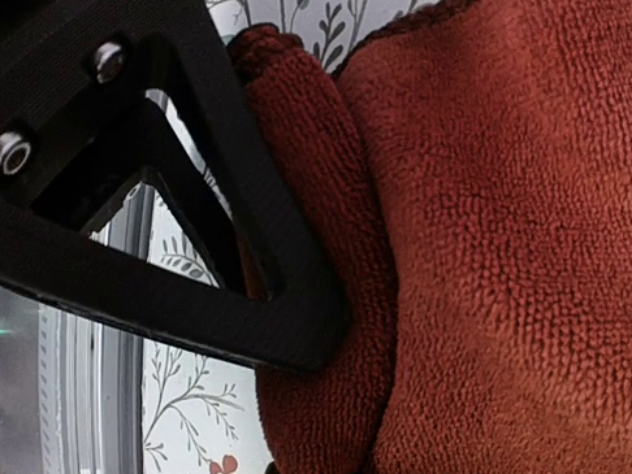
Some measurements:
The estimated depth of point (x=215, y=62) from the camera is 7 cm.
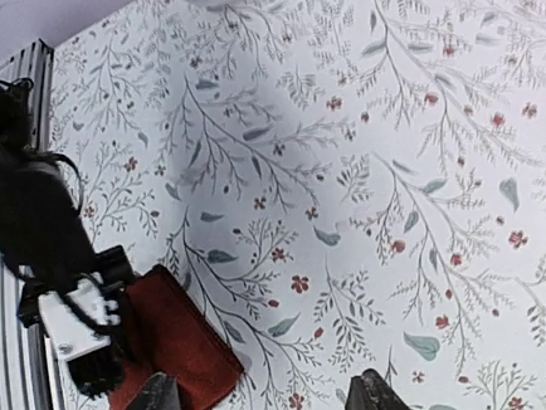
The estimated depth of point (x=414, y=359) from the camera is 33 cm.
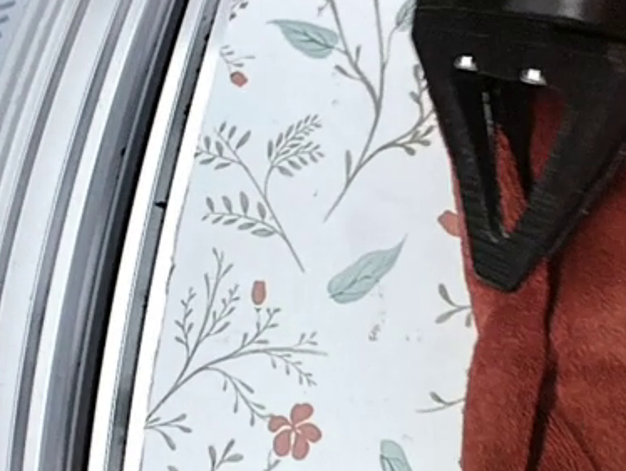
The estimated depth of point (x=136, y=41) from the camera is 25 cm.
